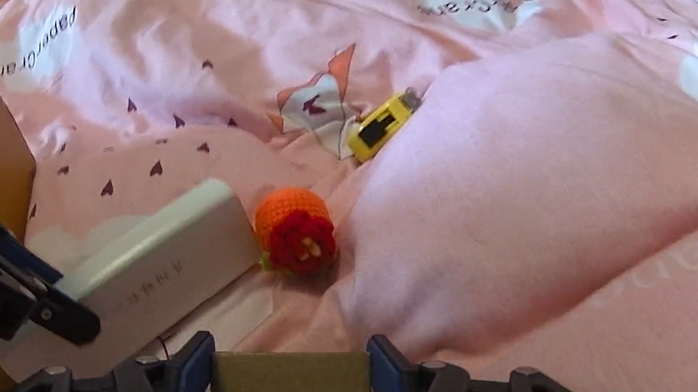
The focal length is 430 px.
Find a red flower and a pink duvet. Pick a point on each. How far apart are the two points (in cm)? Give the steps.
Red flower: at (304, 246), depth ≈ 21.0 cm
Pink duvet: at (559, 215), depth ≈ 14.0 cm
Offset across the image ≈ 9.7 cm
Depth offset = 21.0 - 14.0 = 7.0 cm
Total distance = sqrt(offset across the image^2 + depth offset^2) = sqrt(9.7^2 + 7.0^2) = 12.0 cm
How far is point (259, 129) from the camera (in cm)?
31.5
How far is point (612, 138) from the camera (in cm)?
13.5
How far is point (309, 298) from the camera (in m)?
0.22
